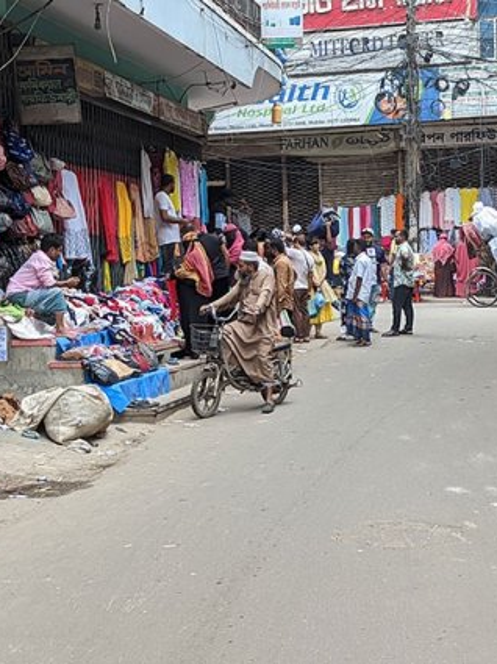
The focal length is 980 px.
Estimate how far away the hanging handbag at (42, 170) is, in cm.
1185.2
